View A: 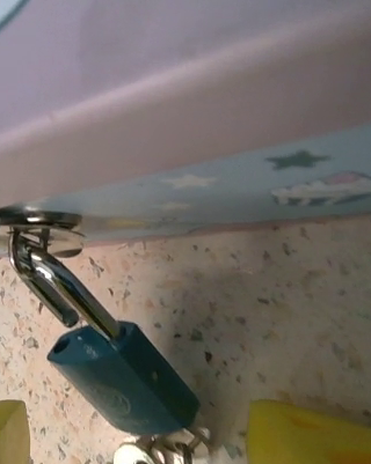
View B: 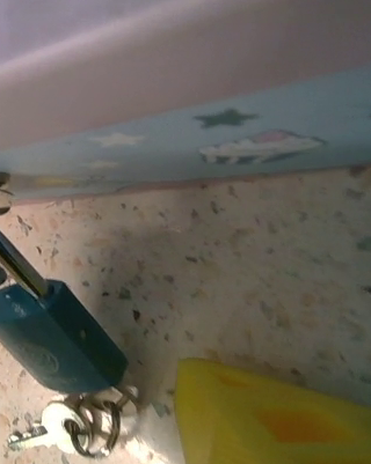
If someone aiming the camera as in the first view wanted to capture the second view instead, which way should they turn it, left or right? right
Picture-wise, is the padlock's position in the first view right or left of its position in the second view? right
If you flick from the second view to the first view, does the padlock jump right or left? right
